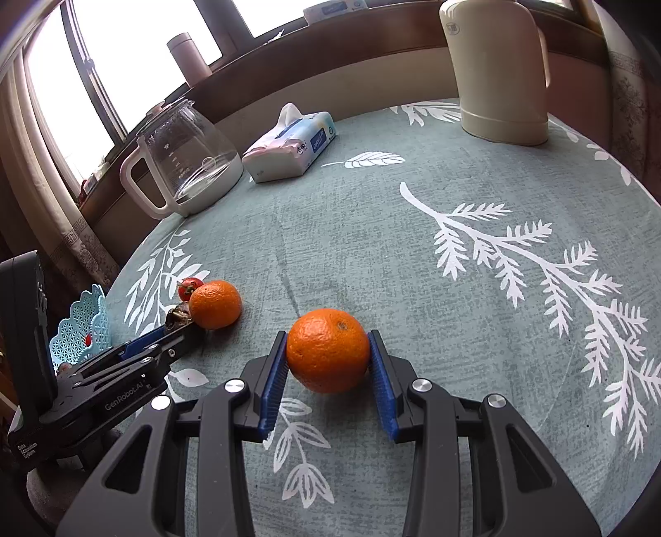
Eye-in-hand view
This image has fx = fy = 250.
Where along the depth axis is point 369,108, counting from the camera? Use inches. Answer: About 17.2 in
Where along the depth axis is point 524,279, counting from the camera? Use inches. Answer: About 4.5 in
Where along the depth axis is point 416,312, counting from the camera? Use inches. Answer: About 5.2 in
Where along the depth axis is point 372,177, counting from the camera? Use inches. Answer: About 9.1 in
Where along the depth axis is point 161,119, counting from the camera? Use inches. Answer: About 11.0 in
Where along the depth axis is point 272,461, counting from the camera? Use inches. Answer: About 4.1 in
